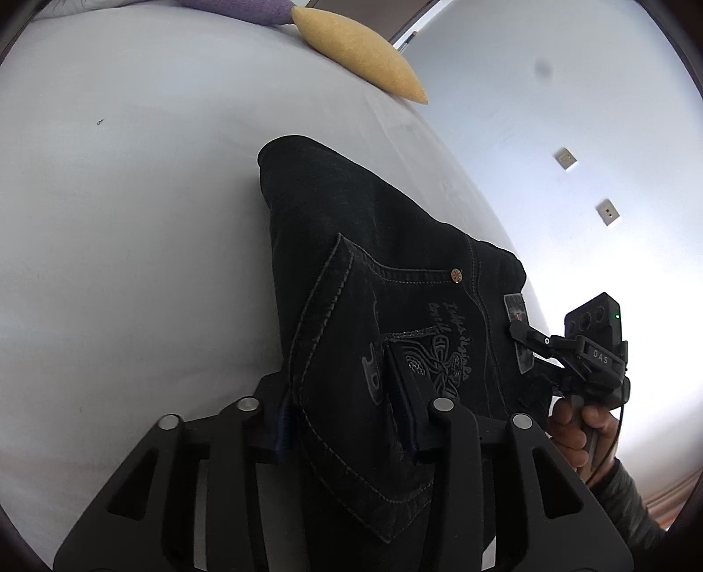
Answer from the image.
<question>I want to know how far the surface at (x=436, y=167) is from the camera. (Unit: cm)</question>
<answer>44.0</answer>
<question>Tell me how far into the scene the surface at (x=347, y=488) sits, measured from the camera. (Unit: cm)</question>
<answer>8.1</answer>
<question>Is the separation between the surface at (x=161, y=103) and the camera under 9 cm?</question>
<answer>no</answer>
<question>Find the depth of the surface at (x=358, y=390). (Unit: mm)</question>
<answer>96</answer>
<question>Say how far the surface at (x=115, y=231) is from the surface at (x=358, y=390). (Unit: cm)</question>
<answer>14.5</answer>
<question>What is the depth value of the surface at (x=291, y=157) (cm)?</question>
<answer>14.9</answer>
